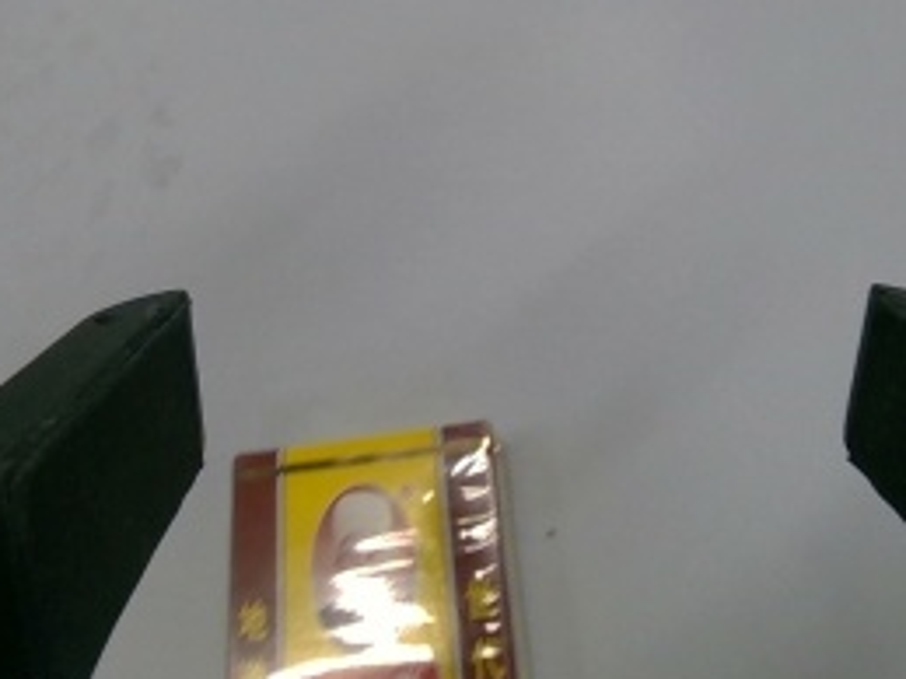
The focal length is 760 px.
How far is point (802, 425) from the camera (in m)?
0.173
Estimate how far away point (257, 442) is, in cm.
19.7
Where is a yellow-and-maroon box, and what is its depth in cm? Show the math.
Location: (369, 614)
Edge pixels: (232, 560), (505, 560)
Span in pixels = 505 − 232 = 273 px
True span ≈ 5.8 cm
Distance from the camera = focal length × true span / span in pixels = 760 × 5.8 / 273 = 16.1 cm
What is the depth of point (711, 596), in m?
0.163
